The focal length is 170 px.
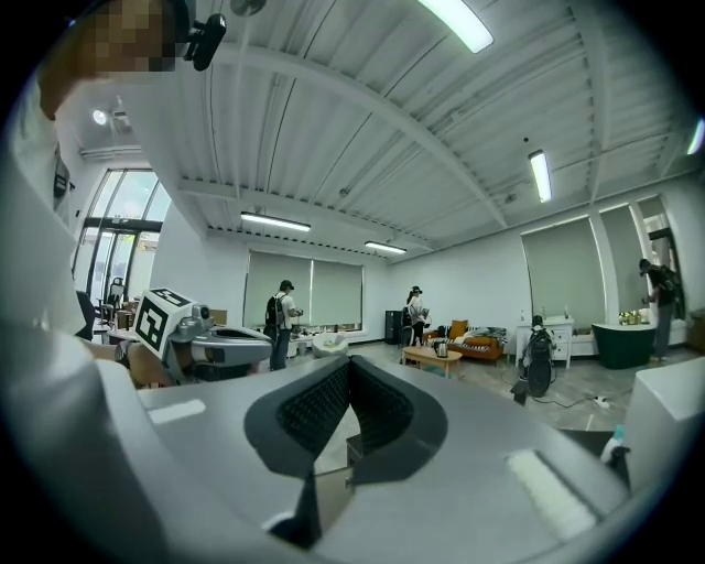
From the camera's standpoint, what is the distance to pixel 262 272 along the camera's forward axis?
4086 millimetres

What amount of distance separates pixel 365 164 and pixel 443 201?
153.1cm

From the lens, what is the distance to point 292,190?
7.517 feet

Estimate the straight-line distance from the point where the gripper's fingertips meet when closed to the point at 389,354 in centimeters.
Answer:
431.7

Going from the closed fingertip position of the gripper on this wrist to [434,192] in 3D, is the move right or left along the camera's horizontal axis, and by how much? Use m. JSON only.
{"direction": "right", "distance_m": 1.270}

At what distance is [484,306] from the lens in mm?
3206

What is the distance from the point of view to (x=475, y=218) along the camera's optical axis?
9.550ft

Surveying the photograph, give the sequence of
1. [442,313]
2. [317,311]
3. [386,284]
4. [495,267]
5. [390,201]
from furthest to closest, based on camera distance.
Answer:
[386,284]
[317,311]
[442,313]
[495,267]
[390,201]

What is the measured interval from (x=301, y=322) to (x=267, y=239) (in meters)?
2.424

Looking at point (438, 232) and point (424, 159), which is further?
point (438, 232)

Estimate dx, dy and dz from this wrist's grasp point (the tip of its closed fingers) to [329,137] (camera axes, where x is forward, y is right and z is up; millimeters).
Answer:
(1339, -245, 1533)

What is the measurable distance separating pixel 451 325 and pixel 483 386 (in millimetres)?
2175

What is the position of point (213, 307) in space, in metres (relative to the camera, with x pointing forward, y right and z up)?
(3.252, -3.367, -0.745)

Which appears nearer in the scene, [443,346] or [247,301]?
[443,346]

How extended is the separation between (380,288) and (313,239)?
2765mm

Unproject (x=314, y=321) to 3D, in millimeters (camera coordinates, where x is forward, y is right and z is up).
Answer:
(4618, -1129, -1273)

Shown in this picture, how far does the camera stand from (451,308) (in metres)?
3.906

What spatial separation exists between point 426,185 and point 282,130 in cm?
201.7

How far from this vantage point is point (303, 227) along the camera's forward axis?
2.791m

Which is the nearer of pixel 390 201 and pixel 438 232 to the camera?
pixel 390 201

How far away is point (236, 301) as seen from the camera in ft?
11.766

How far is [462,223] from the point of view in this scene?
3135 mm

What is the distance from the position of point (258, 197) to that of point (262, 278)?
241.6 centimetres

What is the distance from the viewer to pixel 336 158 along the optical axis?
5.712 feet

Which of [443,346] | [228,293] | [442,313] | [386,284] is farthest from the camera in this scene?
[386,284]

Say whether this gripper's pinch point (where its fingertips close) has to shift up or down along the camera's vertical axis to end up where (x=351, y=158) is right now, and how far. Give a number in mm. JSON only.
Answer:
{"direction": "up", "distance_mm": 1481}

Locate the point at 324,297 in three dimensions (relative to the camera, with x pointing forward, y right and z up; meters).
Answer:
(4.853, -0.871, -0.627)
